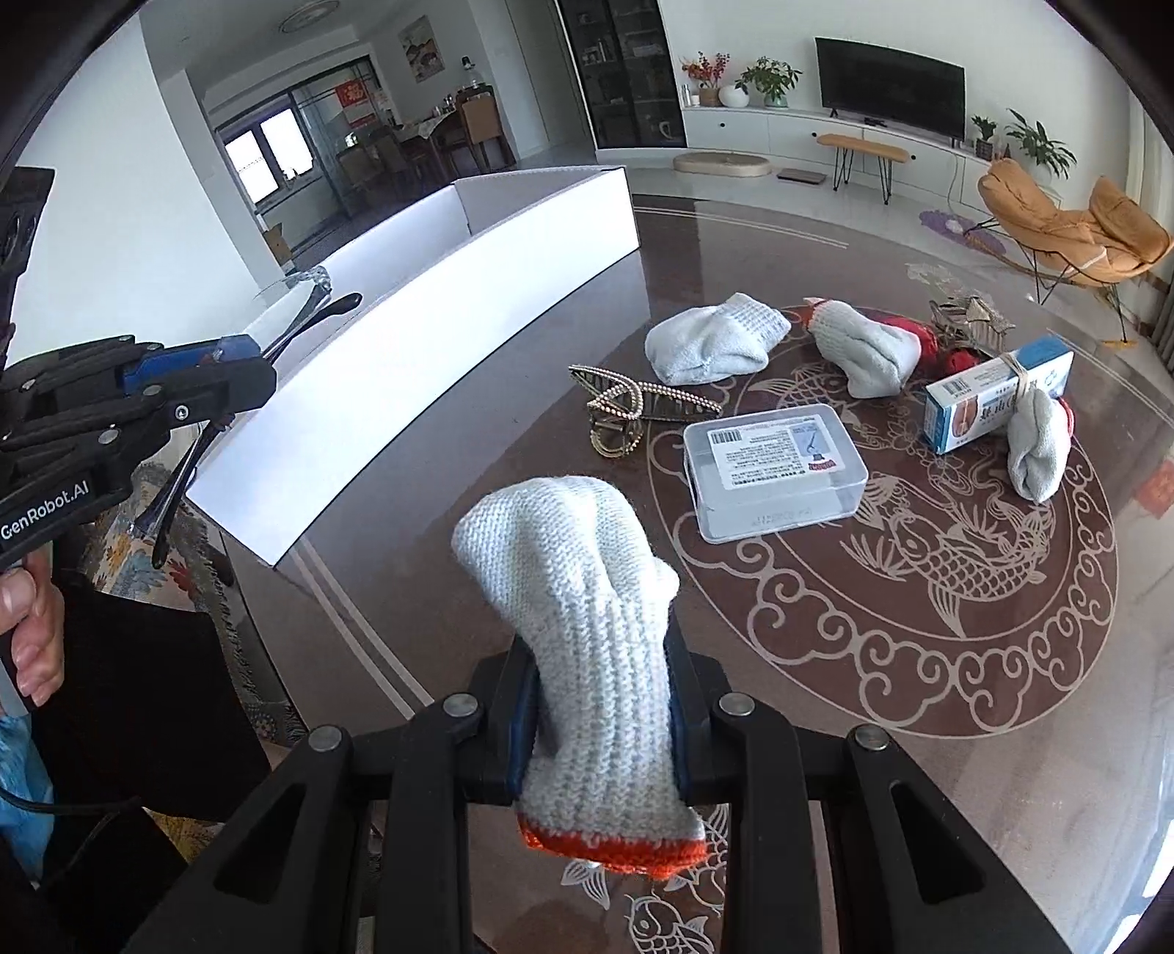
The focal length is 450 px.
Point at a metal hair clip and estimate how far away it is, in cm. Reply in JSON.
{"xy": [625, 398], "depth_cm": 28.5}
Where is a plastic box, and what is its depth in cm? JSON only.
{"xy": [789, 468], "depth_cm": 20.5}
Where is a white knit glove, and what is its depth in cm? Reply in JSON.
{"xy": [878, 356], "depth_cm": 22.7}
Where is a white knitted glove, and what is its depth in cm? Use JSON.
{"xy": [556, 551], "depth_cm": 9.8}
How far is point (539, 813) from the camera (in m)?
0.066
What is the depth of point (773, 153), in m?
1.941
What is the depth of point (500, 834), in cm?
16.2
